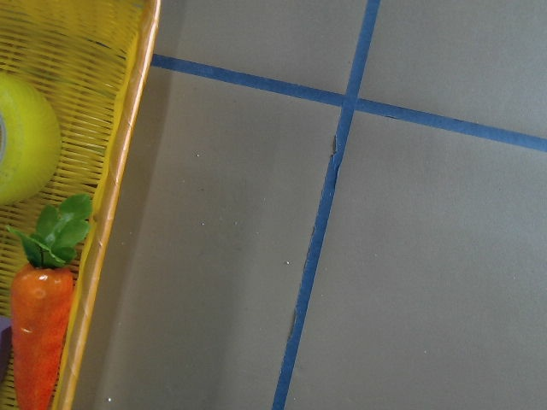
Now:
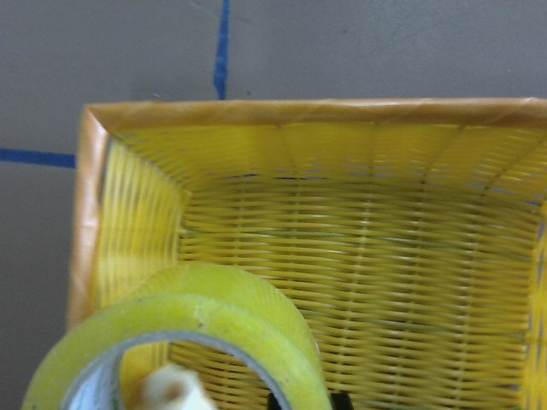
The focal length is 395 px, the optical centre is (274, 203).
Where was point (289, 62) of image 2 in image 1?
out of view
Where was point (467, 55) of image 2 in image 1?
out of view
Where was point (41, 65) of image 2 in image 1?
out of view
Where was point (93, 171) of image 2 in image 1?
out of view
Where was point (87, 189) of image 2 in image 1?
out of view
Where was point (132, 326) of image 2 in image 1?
out of view
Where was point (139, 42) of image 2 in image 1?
out of view
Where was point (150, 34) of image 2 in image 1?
out of view
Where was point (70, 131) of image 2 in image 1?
out of view
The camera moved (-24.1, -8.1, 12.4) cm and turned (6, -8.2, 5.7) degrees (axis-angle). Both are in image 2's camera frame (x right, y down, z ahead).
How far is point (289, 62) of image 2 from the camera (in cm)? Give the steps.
Match in image 1: out of view, so can't triangulate
Depth by eye ≈ 26.7 cm
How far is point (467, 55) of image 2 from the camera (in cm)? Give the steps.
Match in image 1: out of view, so can't triangulate
Depth by eye ≈ 24.7 cm
